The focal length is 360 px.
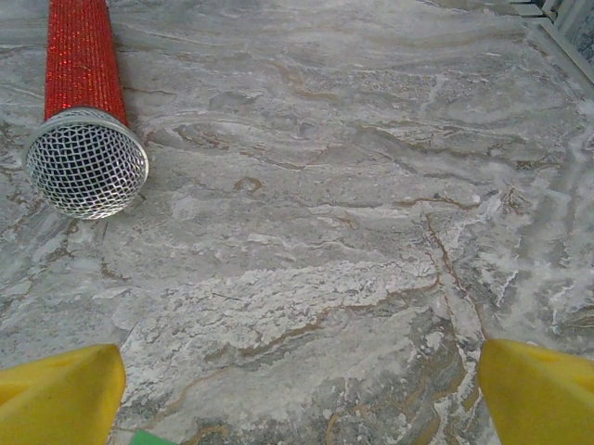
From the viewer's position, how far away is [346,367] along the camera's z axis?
0.474 feet

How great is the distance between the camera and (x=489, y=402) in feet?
0.298

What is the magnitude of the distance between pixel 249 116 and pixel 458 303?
0.165 metres

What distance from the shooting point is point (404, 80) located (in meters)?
0.261

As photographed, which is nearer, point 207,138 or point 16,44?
point 207,138

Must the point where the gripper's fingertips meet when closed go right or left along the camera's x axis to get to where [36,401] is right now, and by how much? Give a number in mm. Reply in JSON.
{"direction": "left", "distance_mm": 49}

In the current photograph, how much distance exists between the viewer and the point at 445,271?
0.558 feet

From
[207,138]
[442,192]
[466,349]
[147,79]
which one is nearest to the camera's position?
[466,349]

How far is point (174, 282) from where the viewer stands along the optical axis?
0.166 metres

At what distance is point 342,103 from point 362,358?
167mm

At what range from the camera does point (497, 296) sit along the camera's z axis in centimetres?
16.3

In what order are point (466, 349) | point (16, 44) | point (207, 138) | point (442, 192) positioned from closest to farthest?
point (466, 349)
point (442, 192)
point (207, 138)
point (16, 44)

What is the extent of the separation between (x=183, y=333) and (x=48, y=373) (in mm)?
79

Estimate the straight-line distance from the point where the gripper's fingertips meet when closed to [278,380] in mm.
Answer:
56

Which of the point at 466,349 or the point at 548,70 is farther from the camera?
the point at 548,70

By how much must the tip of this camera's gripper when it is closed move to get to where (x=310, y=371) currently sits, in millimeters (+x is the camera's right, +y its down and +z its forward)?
(4, 24, 50)

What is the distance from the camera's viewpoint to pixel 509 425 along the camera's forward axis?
83 millimetres

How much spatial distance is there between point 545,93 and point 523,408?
0.255 metres

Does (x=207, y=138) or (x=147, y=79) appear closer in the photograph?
(x=207, y=138)

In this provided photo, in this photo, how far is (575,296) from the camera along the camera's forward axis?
0.163 m

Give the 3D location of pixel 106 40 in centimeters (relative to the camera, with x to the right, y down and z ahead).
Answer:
(-12.6, -12.0, 23.6)

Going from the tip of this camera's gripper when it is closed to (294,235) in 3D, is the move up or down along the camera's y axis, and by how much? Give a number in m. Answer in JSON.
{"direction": "up", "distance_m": 0.029}

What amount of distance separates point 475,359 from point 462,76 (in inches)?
8.19

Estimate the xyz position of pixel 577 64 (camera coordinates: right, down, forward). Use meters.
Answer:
(0.215, -0.122, 0.277)

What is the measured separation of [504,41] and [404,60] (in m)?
0.094

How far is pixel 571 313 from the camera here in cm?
15.8

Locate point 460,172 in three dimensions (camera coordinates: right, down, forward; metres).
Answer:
(0.094, -0.029, 0.208)
